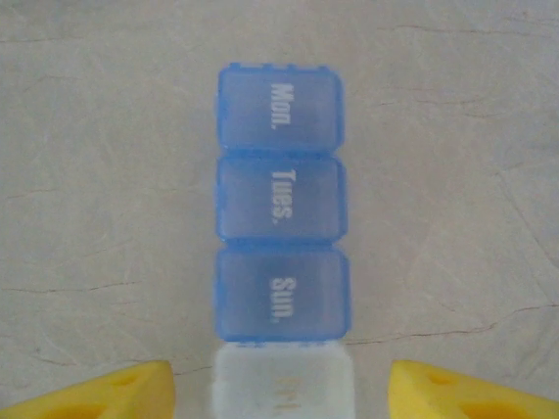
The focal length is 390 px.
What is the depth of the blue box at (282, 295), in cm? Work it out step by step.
Physical size ≈ 2.8 cm
Edges: (282, 247), (282, 340)
Size in pixels = 340 − 247 = 93 px
Distance from the camera = focal length × physical size ÷ size in pixels = 390 × 2.8 ÷ 93 = 11.7 cm
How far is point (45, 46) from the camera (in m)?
0.138
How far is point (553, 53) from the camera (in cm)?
15.8
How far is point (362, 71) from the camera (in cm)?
14.9
